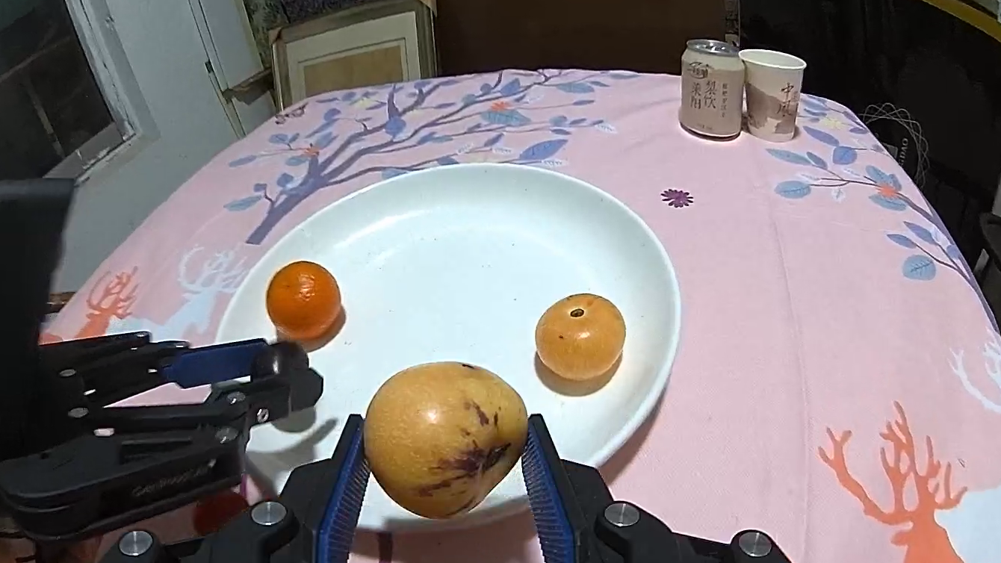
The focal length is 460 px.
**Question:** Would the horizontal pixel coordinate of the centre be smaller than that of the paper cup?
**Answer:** Yes

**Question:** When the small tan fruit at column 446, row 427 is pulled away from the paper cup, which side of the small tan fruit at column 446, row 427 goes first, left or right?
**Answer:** Left

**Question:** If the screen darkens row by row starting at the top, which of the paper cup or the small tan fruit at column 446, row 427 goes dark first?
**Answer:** The paper cup

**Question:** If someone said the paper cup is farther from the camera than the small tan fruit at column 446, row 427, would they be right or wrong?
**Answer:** Right

